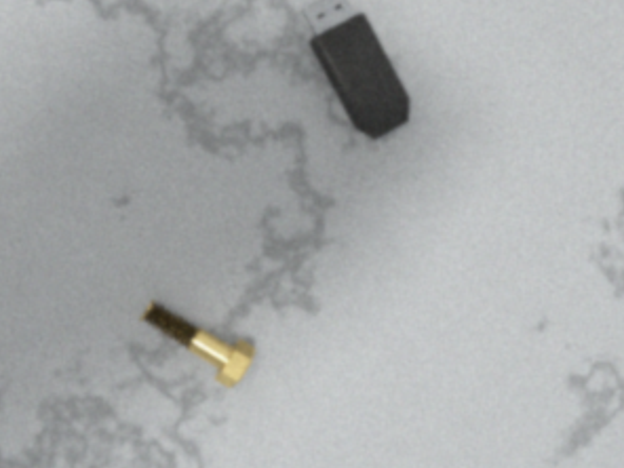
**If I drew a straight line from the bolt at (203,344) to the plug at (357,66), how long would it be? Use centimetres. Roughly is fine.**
Looks like 10 cm.

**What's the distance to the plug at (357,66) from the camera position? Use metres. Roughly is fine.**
I'd estimate 0.35 m.

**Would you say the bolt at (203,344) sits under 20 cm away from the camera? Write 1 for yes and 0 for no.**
0

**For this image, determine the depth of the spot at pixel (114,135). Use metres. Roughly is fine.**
Roughly 0.35 m from the viewpoint.

